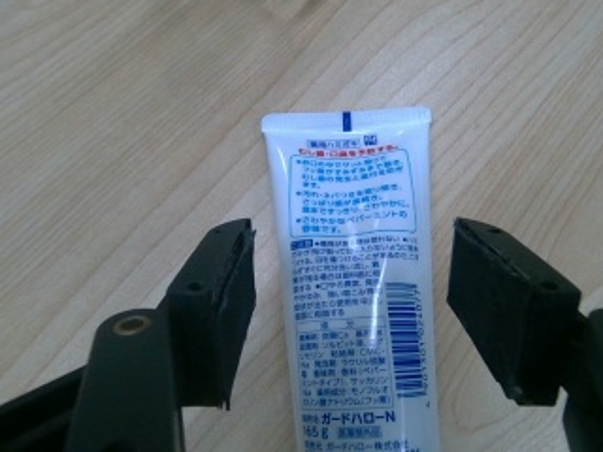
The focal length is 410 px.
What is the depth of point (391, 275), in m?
0.122
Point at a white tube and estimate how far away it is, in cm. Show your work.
Position in the image: (355, 274)
Opposite edges: (284, 283), (433, 279)
Apparent span = √((433 − 284)² + (283 − 279)²) = 149 px
True span ≈ 4.8 cm
Depth = focal length × true span / apparent span = 410 × 4.8 / 149 = 13.2 cm
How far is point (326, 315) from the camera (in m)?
0.118
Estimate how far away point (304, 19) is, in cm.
16.4
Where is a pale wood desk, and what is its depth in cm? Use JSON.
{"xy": [53, 113], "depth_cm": 16.0}
